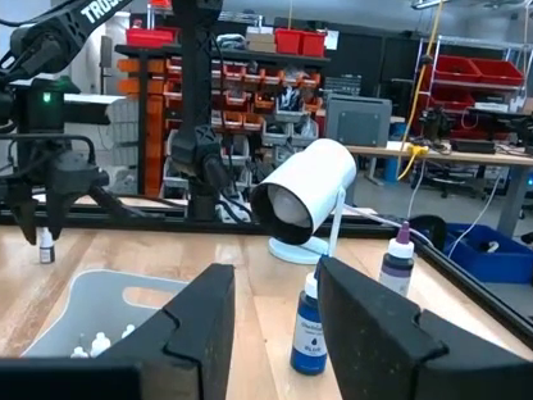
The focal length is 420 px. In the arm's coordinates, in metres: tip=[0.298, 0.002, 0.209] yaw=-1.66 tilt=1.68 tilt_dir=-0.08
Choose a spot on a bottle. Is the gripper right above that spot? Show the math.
Bottle: at (309, 354)
Spot straight below the gripper: below the picture
Error right in the picture ≈ 0.063 m
Error up in the picture ≈ 0.225 m
Picture right, in the arm's axes = (cos(yaw), sin(yaw)) = (cos(-1.66), sin(-1.66)) = (-0.089, -0.996)
Picture up, in the arm's axes = (-sin(yaw), cos(yaw)) = (0.996, -0.089)
Move = error right × picture right + error up × picture up = 0.063 × (-0.089, -0.996) + 0.225 × (0.996, -0.089) = (0.218, -0.083) m
Target = tip + move = (0.298, 0.002) + (0.218, -0.083) = (0.516, -0.081) m
Distance to move = √(0.218² + (-0.083)²) = 0.233 m
Lined up (within 0.02 m)? 0.233 ≥ 0.02, so no
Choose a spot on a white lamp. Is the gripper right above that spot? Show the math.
White lamp: at (299, 195)
Spot straight below the gripper: below the picture
Error right in the picture ≈ 0.070 m
Error up in the picture ≈ 0.413 m
Picture right, in the arm's axes = (cos(yaw), sin(yaw)) = (cos(-1.66), sin(-1.66)) = (-0.089, -0.996)
Picture up, in the arm's axes = (-sin(yaw), cos(yaw)) = (0.996, -0.089)
Move = error right × picture right + error up × picture up = 0.070 × (-0.089, -0.996) + 0.413 × (0.996, -0.089) = (0.405, -0.106) m
Target = tip + move = (0.298, 0.002) + (0.405, -0.106) = (0.703, -0.104) m
Distance to move = √(0.405² + (-0.106)²) = 0.419 m
Lined up (within 0.02 m)? 0.419 ≥ 0.02, so no
